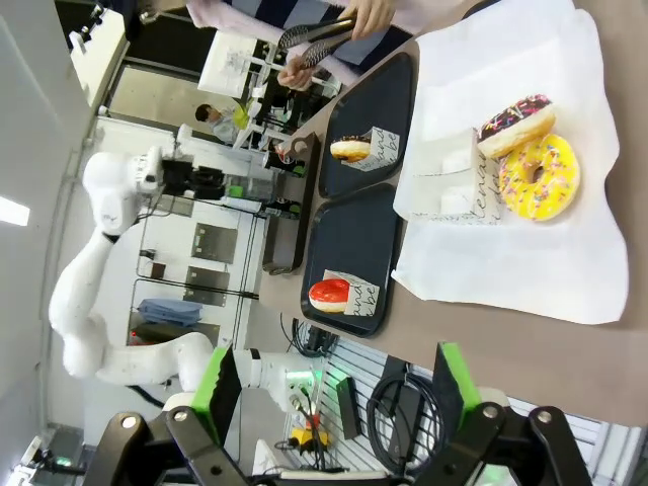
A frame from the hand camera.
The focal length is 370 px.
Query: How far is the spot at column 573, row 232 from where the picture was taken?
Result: 28.9 centimetres
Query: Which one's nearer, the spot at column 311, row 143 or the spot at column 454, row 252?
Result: the spot at column 454, row 252
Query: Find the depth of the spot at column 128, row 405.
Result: 351.4 centimetres
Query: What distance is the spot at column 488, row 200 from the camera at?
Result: 37.1 centimetres
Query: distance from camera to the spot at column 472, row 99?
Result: 43.2 centimetres
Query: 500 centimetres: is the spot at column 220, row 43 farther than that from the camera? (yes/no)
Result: no
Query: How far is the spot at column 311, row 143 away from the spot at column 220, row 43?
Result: 225.2 centimetres
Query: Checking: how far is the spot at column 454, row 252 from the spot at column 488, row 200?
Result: 8.2 centimetres
